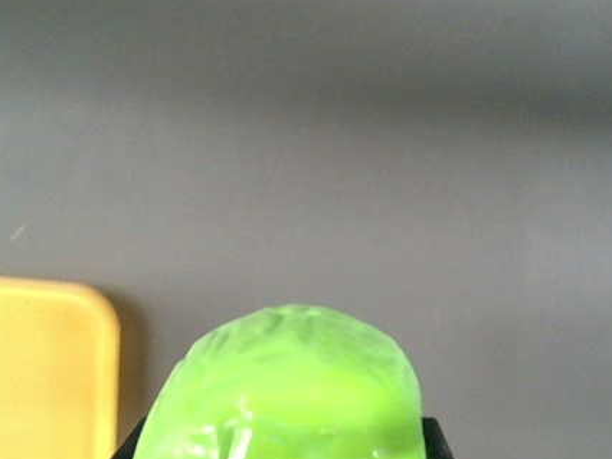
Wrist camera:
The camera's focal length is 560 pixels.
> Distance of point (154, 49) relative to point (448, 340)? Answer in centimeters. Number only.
31.2
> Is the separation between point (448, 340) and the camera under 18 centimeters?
no
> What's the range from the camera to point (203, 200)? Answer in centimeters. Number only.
42.5
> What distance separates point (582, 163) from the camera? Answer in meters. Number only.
0.414
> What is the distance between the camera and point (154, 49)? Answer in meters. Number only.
0.418
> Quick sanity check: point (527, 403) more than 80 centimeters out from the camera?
no
